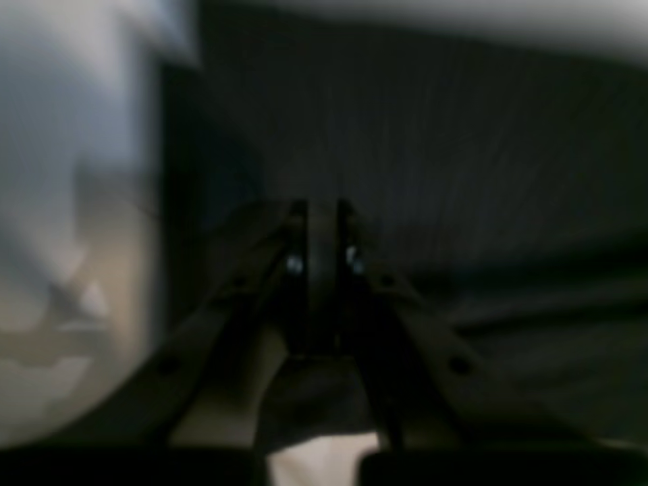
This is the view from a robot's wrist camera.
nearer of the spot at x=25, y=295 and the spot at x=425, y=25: spot at x=425, y=25
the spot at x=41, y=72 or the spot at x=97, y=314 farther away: spot at x=97, y=314
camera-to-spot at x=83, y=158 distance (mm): 151
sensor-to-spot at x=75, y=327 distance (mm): 170
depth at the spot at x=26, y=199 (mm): 155
